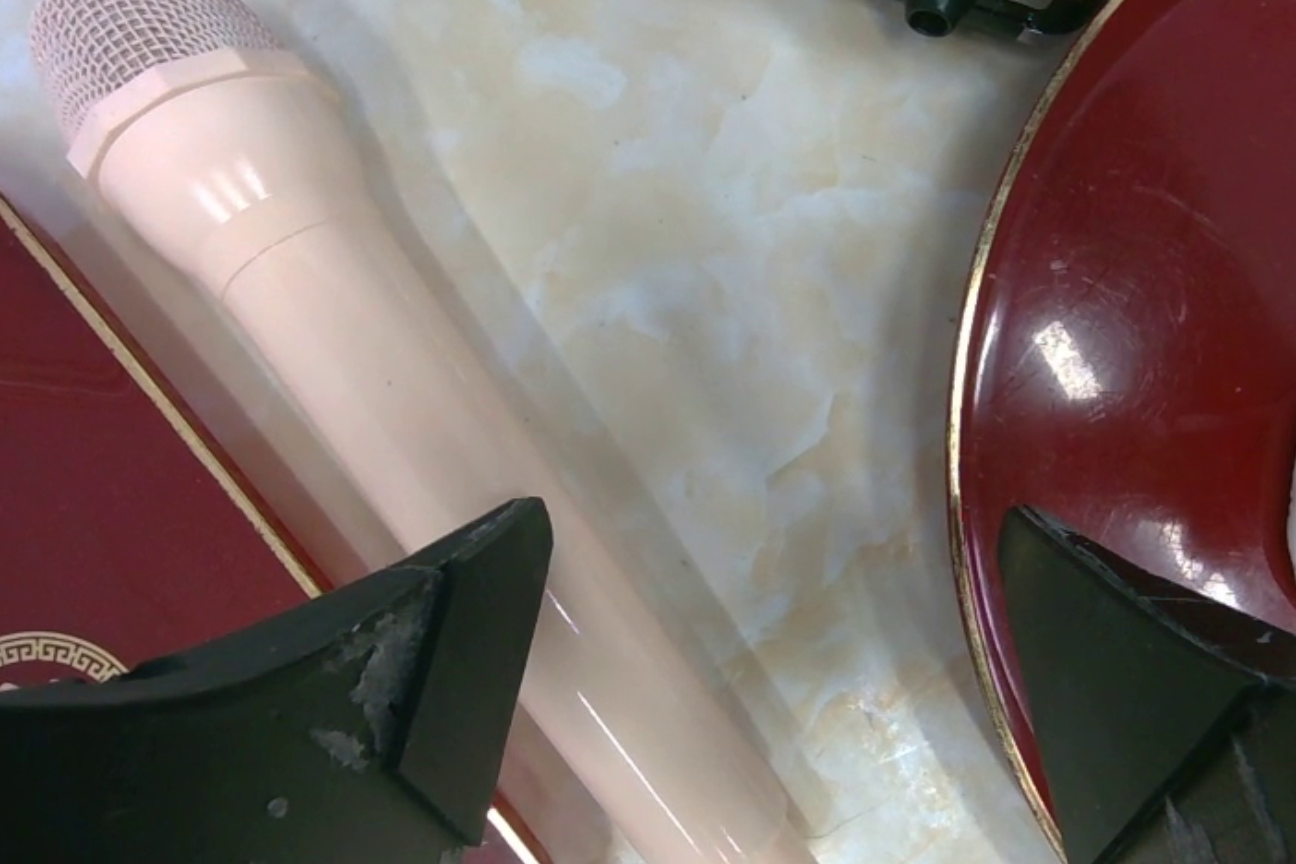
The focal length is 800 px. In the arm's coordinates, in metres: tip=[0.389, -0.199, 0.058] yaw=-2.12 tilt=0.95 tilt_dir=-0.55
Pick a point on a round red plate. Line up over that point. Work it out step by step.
Round red plate: at (1267, 202)
Where the gripper would land: (764, 517)
Gap right in the picture ≈ 0.120 m
Gap up in the picture ≈ 0.076 m
Picture right, in the arm's axes = (cos(yaw), sin(yaw)) = (cos(-2.12), sin(-2.12)) = (-0.522, -0.853)
Picture up, in the arm's axes = (-sin(yaw), cos(yaw)) = (0.853, -0.522)
Move = gap right × picture right + gap up × picture up = 0.120 × (-0.522, -0.853) + 0.076 × (0.853, -0.522) = (0.002, -0.142) m
New position = tip + move = (0.389, -0.199) + (0.002, -0.142) = (0.391, -0.341) m
Distance to move = √(0.002² + (-0.142)²) = 0.142 m
Lined up already (within 0.02 m)? 0.142 ≥ 0.02, so no
